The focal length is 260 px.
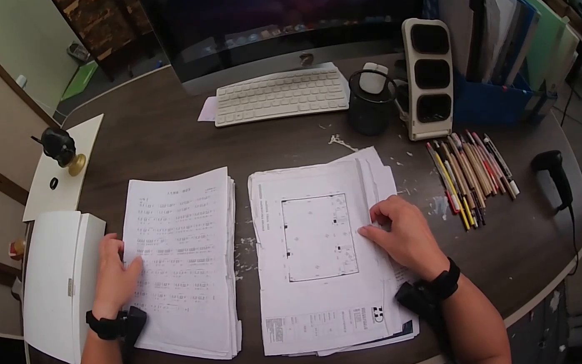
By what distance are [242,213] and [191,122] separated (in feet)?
0.853

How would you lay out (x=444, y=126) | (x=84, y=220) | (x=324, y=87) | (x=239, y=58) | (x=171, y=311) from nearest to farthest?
(x=171, y=311), (x=84, y=220), (x=444, y=126), (x=324, y=87), (x=239, y=58)

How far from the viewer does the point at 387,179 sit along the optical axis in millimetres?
428

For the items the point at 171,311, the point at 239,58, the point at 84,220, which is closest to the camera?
the point at 171,311

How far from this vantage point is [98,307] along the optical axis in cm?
25.9

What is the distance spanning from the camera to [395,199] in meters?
0.370

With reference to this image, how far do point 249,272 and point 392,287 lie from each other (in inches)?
8.86

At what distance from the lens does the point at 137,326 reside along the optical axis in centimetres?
30.6

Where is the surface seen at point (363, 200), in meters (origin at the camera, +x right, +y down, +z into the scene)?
(0.119, 0.030, 0.407)

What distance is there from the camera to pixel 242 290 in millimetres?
367

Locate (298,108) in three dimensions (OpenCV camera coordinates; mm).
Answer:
(17, -149, 509)

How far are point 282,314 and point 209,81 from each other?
17.38 inches

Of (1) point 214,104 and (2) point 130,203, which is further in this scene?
(1) point 214,104

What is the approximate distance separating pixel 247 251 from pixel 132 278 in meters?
0.195

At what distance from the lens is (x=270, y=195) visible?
41.8 centimetres

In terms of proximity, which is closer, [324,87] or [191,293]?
[191,293]

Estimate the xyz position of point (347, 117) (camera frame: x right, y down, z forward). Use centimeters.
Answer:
(11.7, -12.9, 50.2)

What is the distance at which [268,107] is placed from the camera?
516 mm

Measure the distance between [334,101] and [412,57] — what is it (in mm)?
189

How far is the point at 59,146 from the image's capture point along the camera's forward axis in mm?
397

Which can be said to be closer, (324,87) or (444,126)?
(444,126)

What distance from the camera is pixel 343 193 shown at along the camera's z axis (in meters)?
0.420

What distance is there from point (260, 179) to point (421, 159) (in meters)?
0.309
